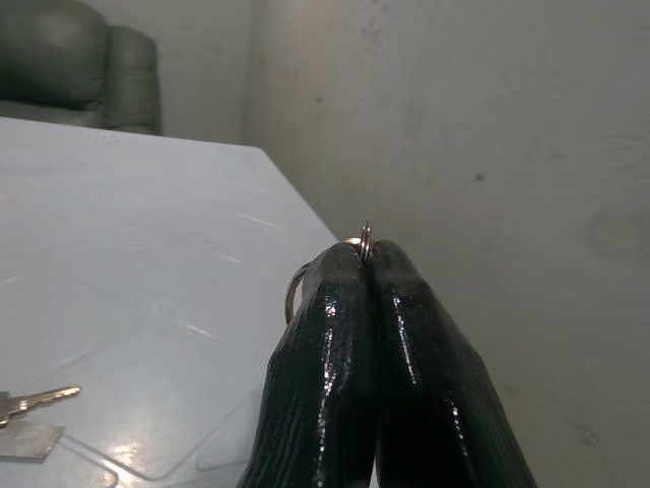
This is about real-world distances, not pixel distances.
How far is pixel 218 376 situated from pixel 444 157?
0.392m

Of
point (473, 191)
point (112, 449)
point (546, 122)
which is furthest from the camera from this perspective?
point (473, 191)

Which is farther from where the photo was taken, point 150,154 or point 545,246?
point 150,154

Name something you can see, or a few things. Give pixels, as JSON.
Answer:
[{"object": "metal key ring", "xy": [365, 234]}]

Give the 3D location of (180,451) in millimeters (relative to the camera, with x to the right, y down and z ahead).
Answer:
(-76, 112, 218)

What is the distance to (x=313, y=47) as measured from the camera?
958mm

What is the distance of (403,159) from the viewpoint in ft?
2.043

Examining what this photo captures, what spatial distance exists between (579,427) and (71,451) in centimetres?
37.2

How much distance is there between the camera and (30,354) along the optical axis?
0.260 meters

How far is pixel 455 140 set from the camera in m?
0.508

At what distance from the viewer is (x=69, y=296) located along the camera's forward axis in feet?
1.055

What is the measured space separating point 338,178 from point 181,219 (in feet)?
1.358

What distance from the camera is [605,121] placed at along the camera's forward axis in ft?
1.111

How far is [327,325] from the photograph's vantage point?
0.212ft

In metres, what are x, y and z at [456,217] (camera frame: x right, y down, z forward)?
(0.160, -0.028, 0.500)

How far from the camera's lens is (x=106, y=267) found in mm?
368

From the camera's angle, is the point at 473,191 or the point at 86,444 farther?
the point at 473,191
